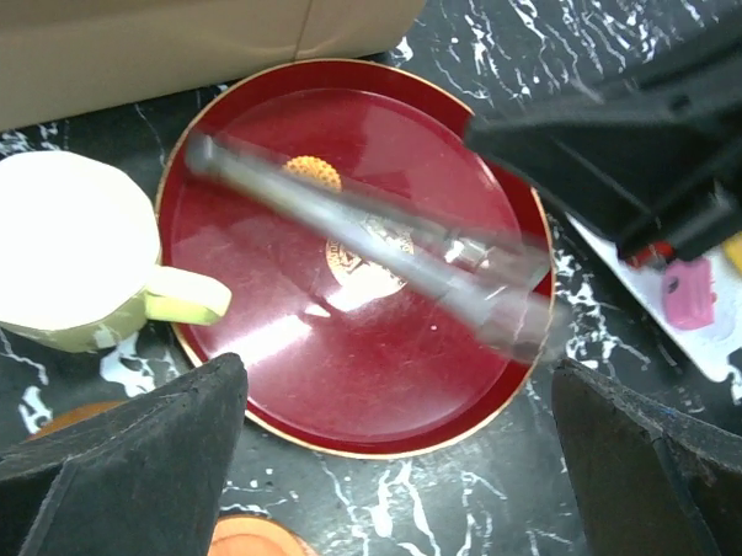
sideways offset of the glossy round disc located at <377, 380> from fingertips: left by 18 mm
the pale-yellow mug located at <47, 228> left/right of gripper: left
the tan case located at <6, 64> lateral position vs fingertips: left by 206 mm
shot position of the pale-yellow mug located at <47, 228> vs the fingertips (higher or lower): higher
